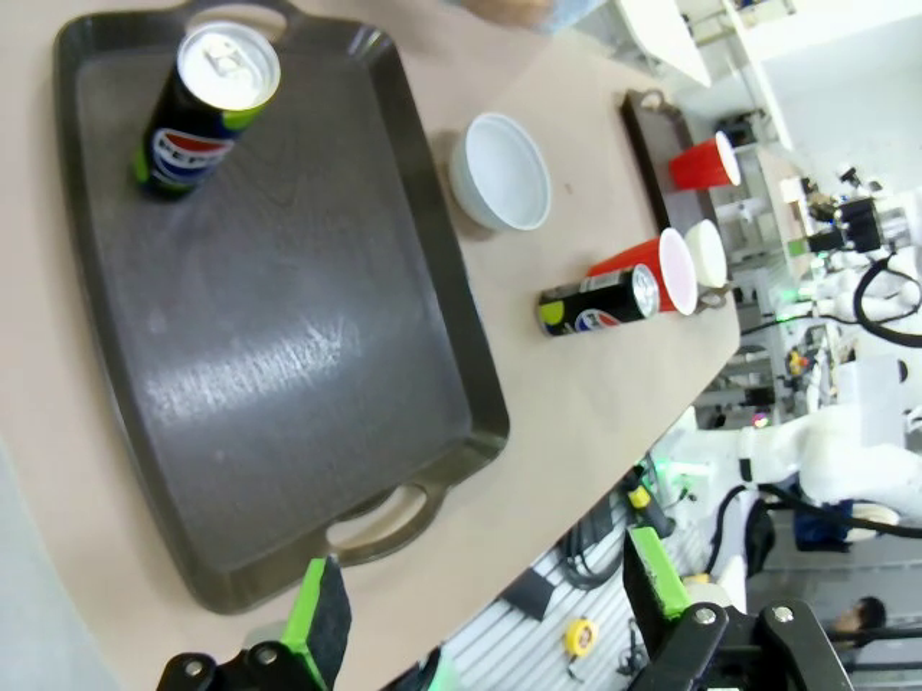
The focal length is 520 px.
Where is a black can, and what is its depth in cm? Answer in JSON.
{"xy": [607, 301], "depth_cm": 46.8}
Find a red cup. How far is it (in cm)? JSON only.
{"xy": [709, 164], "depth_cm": 79.9}
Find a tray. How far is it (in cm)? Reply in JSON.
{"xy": [293, 341], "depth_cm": 33.3}
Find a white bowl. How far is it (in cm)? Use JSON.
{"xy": [497, 172], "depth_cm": 49.9}
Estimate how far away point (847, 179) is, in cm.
64.7
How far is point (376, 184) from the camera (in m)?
0.397
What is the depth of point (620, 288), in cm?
45.3
